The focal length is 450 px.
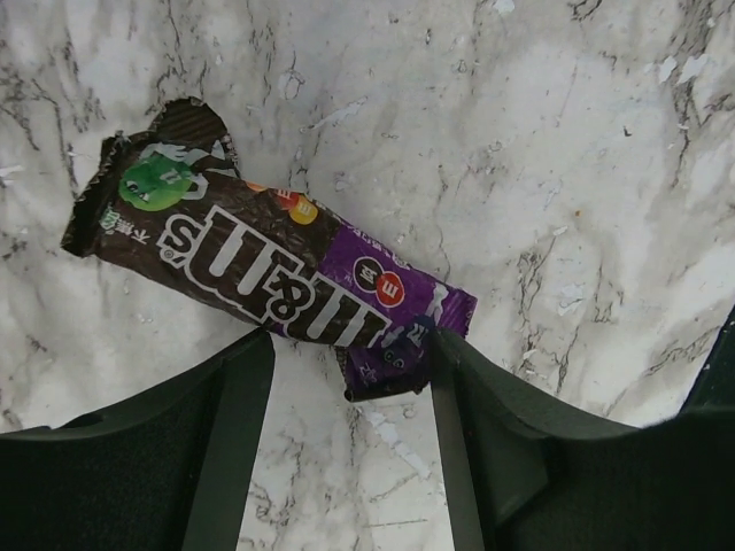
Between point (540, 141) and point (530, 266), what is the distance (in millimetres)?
48

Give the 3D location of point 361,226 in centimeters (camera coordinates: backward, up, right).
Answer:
(-16.0, 1.9, -0.4)

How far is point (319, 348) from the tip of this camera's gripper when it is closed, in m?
0.029

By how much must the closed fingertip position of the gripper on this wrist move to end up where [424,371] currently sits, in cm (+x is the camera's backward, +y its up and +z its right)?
(-0.5, -1.2, 2.5)

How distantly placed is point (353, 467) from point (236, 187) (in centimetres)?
13.5

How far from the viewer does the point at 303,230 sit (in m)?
0.131

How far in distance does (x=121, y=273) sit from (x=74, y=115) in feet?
0.164

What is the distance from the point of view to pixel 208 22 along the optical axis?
0.421 ft

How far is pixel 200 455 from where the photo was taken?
84 millimetres

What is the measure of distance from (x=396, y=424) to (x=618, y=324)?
0.108m

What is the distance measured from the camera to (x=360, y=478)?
20.2 cm

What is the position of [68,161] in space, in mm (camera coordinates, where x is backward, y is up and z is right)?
(-134, 36, -91)

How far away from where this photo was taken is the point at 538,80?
0.153 metres

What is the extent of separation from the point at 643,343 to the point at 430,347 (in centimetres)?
12.1

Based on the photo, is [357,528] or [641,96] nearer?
[641,96]

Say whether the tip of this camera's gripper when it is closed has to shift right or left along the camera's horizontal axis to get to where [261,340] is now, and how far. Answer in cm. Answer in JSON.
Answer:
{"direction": "left", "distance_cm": 2.5}

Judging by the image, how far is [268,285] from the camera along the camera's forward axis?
0.425ft

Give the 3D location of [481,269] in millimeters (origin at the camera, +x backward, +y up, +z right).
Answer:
(-175, 5, 43)

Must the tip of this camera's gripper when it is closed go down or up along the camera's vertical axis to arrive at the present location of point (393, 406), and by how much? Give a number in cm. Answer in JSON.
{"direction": "down", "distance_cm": 3.5}

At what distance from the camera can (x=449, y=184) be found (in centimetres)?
16.1

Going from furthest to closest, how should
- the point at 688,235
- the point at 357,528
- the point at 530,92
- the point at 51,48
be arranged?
the point at 357,528, the point at 688,235, the point at 530,92, the point at 51,48

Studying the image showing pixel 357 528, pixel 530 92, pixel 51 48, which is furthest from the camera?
pixel 357 528

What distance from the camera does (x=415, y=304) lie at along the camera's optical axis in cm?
14.9

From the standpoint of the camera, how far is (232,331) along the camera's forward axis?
16.4 cm

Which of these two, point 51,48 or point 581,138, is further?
point 581,138

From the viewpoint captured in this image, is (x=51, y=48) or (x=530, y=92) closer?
(x=51, y=48)

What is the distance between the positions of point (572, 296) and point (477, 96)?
0.304 feet
